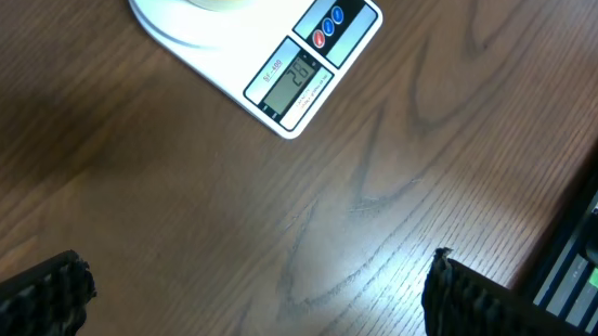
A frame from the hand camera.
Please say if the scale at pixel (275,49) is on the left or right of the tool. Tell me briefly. Right.
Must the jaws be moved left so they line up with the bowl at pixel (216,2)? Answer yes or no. yes
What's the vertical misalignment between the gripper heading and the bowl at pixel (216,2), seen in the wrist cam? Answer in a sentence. Moving 58 mm up aligns it.
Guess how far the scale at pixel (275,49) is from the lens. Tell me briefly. 308 mm.
